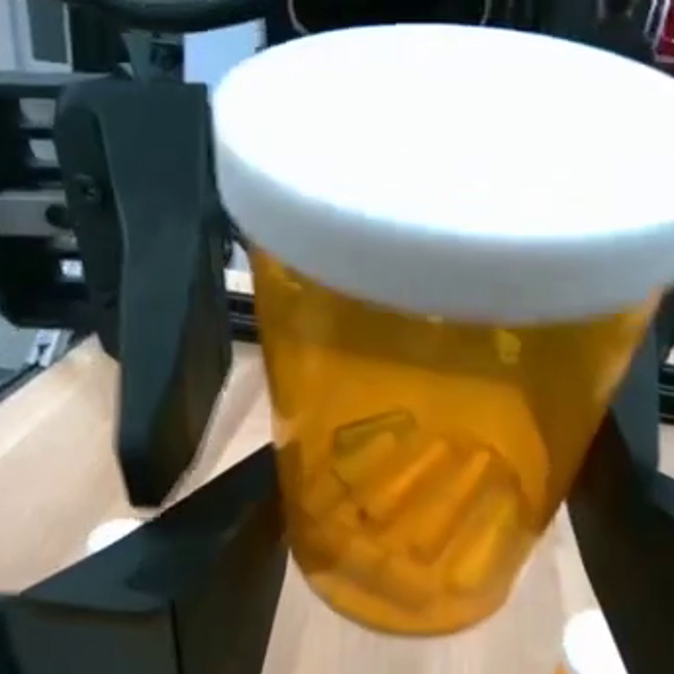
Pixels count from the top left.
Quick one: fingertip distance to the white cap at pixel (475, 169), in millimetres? That's about 64 millimetres.
